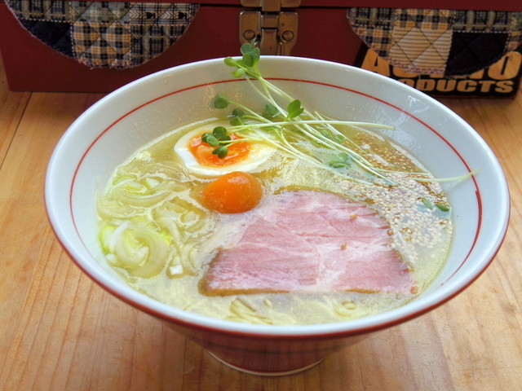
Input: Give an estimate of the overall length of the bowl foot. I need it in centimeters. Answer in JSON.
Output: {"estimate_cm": 5.3}
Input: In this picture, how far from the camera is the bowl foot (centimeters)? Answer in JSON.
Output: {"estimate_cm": 38.6}
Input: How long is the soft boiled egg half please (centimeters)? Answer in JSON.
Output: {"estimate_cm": 5.1}
